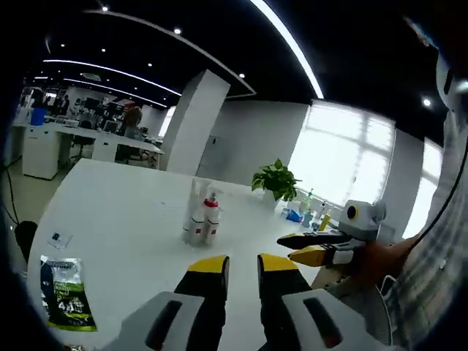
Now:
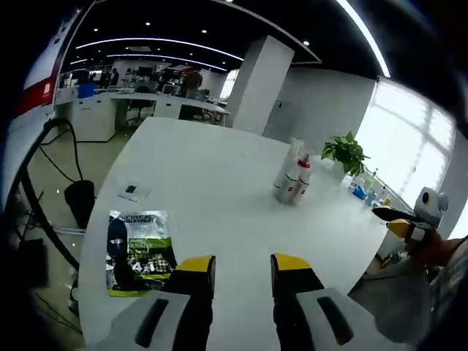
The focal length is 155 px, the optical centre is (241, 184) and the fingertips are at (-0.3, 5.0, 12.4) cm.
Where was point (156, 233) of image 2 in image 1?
[73, 278]
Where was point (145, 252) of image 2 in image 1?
[66, 294]
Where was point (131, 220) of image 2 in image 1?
[55, 265]
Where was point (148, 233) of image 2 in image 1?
[67, 278]
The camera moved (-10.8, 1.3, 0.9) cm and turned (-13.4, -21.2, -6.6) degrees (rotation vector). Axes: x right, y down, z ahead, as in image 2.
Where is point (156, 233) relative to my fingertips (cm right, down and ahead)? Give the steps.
In image 1: (73, 278)
Lens distortion: too large to triangulate
Depth ≈ 22.6 cm
Right of the camera ≈ -14.5 cm
Down from the camera ≈ 8.3 cm
Offset = (right, down, depth) - fingertips = (-14.5, 8.3, 22.6) - (-0.3, 5.0, 12.4) = (-14.2, 3.3, 10.2) cm
Would the fingertips close on that exact spot? no
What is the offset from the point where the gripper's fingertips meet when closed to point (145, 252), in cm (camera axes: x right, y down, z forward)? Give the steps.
In image 1: (66, 294)
Lens distortion: too large to triangulate
Depth ≈ 18.7 cm
Right of the camera ≈ -14.7 cm
Down from the camera ≈ 10.4 cm
Offset = (right, down, depth) - fingertips = (-14.7, 10.4, 18.7) - (-0.3, 5.0, 12.4) = (-14.4, 5.4, 6.3) cm
Would the fingertips close on that exact spot? no
